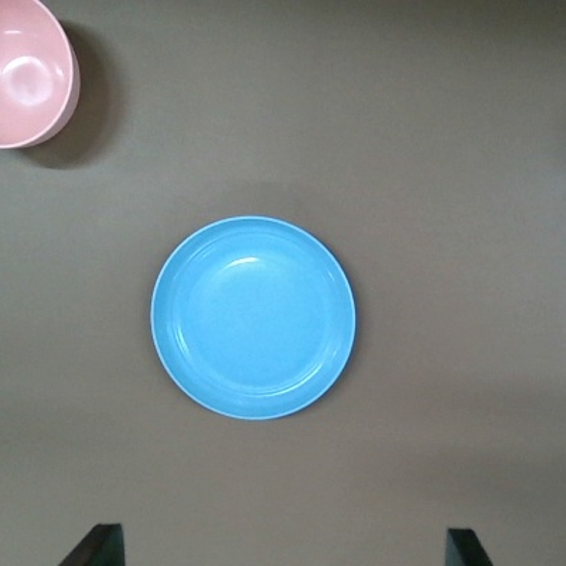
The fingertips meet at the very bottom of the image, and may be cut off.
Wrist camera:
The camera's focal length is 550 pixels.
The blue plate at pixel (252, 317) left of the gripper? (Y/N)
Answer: Y
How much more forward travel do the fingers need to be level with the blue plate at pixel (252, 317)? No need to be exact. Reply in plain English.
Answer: In the gripper's forward direction, the gap from the tips to the blue plate at pixel (252, 317) measures 39cm.
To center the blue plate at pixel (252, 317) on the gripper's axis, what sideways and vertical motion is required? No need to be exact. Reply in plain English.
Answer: To center the blue plate at pixel (252, 317) on the tool axis, the gripper moves 6cm left and 4cm up.
